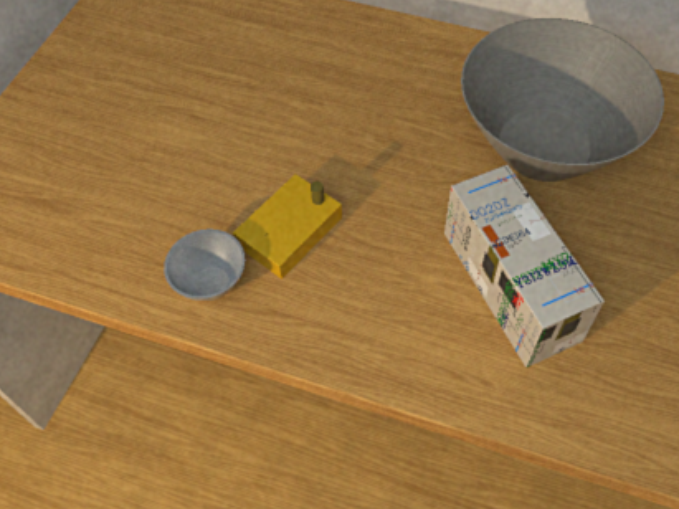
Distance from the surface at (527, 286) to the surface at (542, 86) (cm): 35.3
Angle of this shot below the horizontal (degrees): 59
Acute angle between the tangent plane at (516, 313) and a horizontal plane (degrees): 90
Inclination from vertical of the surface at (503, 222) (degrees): 90
